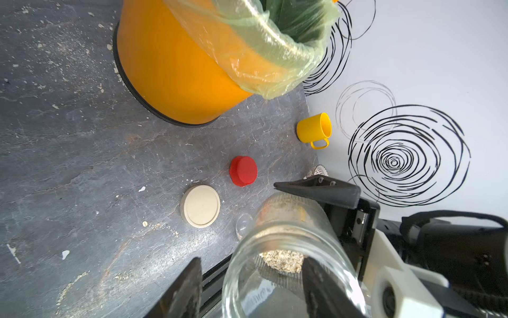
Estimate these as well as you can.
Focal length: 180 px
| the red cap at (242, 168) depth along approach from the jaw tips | 31cm |
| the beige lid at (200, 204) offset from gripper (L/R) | left by 10cm |
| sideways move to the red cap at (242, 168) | left by 2cm |
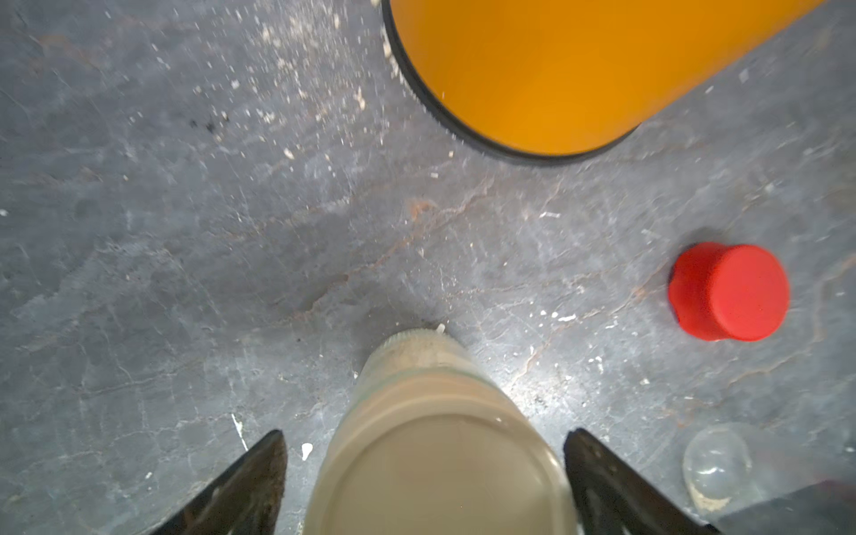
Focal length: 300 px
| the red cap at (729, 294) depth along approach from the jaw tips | 12cm |
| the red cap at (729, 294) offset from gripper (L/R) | right by 21cm |
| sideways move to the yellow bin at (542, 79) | right by 6cm |
